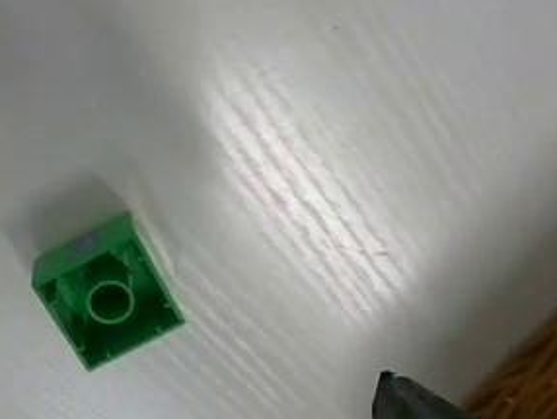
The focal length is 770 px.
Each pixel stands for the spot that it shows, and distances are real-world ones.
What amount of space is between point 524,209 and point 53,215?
0.148m

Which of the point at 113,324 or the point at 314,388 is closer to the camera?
the point at 113,324

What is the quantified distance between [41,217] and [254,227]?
6.3 centimetres

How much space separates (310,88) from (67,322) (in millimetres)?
95

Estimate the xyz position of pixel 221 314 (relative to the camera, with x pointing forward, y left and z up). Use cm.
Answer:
(23.8, 1.8, -3.3)

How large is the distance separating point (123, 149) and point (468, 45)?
0.103 meters

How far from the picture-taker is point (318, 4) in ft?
0.710

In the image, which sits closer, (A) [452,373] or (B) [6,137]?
(B) [6,137]

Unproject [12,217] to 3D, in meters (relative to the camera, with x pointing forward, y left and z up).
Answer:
(0.213, 0.076, -0.002)

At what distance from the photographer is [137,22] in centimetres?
20.6

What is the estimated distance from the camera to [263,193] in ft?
0.753

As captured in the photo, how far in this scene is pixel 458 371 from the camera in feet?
0.875

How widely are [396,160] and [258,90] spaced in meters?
0.048

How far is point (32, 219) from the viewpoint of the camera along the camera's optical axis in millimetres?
215

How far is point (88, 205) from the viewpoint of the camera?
218mm

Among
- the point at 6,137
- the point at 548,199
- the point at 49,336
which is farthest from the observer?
the point at 548,199

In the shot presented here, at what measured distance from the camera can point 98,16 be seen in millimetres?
203

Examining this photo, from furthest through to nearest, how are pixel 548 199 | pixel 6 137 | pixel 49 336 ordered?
pixel 548 199 > pixel 49 336 > pixel 6 137

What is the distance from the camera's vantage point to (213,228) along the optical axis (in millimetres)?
229

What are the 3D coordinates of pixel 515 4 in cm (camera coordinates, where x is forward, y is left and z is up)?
(23.0, -6.6, 5.7)

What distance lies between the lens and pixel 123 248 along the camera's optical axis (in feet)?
0.692

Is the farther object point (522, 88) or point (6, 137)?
point (522, 88)
